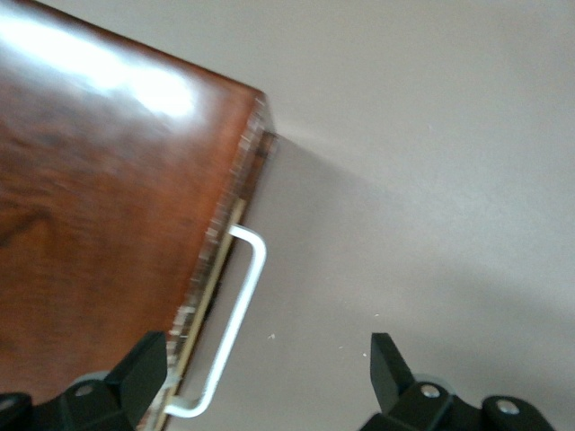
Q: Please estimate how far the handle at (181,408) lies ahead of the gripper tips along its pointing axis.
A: 11.0 centimetres
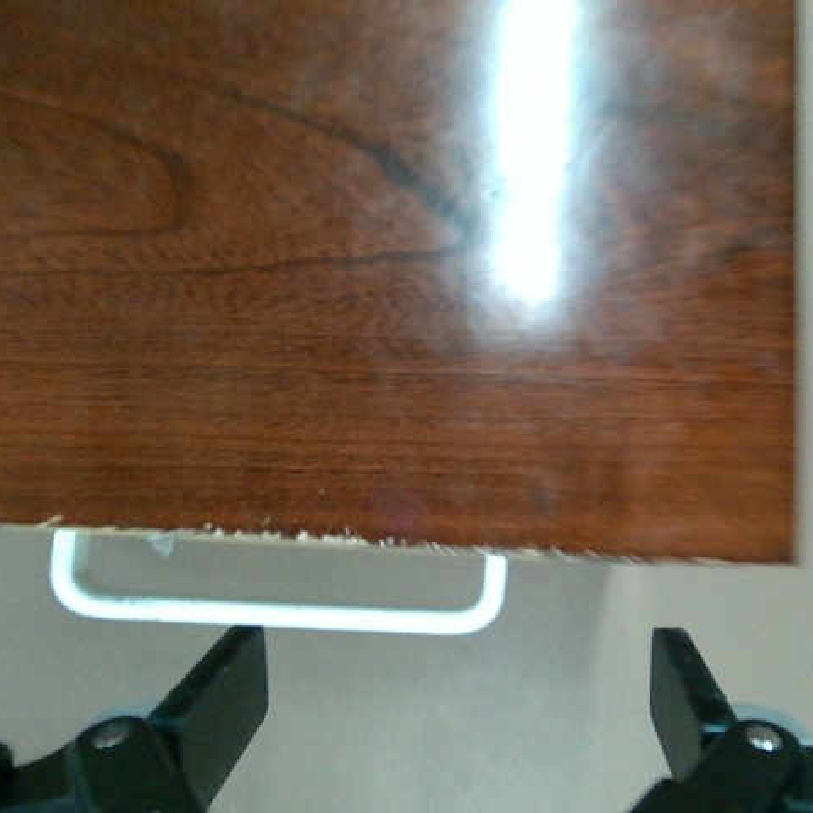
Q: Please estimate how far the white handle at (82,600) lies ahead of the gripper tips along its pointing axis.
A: 6.6 centimetres
